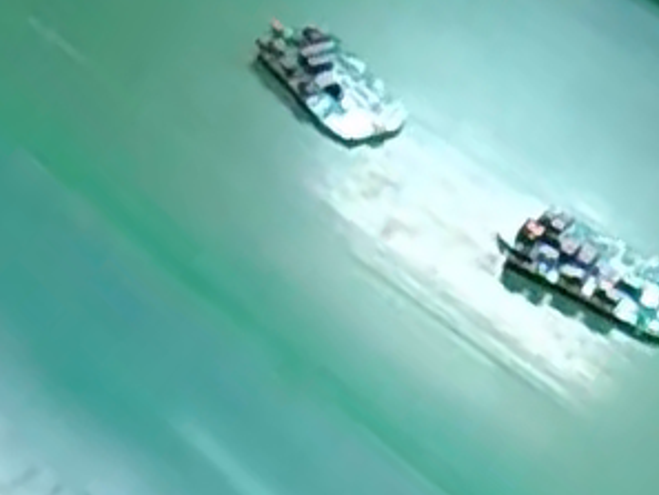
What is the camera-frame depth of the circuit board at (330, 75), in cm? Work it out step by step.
Edges: (270, 23), (386, 139)
Physical size across the view ≈ 8.4 cm
Apparent size = √((386 − 270)² + (139 − 23)²) = 164 px
Focal length ≈ 1280 px
Depth = focal length × physical size ÷ apparent size = 1280 × 8.4 ÷ 164 = 65.6 cm
